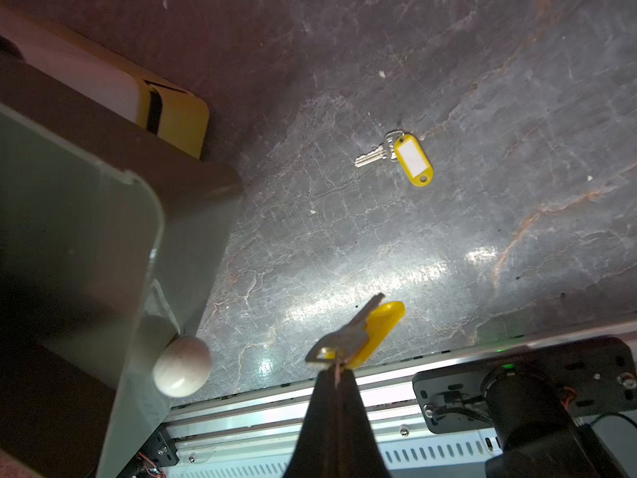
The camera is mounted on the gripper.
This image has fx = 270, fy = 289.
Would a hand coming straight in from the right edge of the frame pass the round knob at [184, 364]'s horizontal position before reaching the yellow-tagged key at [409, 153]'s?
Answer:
no
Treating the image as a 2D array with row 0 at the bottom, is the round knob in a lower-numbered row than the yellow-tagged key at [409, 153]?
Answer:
yes
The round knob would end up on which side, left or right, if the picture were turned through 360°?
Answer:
left
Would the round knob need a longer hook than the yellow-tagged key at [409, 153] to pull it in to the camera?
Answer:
no
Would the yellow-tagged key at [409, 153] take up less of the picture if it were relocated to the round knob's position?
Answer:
no
